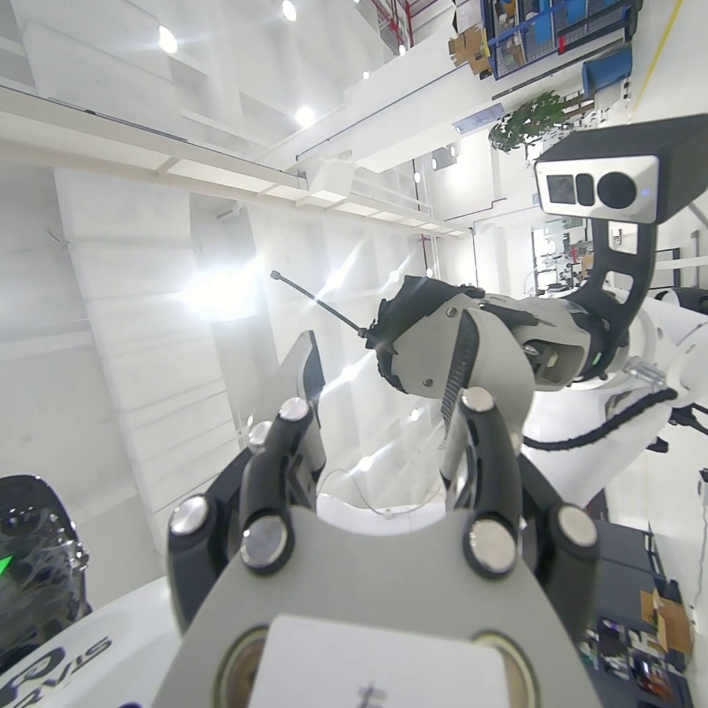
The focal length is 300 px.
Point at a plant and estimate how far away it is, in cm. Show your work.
Position in the image: (538, 114)
Edge pixels: (521, 105), (540, 135)
Apparent size = √((540 - 521)² + (135 - 105)²) = 36 px
True size ≈ 53.2 cm
Depth = focal length · true size / apparent size = 300 · 53.2 / 36 = 443.3 cm
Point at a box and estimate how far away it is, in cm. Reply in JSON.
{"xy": [666, 615], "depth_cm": 300.3}
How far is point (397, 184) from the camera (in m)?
7.000
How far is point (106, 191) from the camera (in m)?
3.758
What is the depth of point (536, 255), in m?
6.917
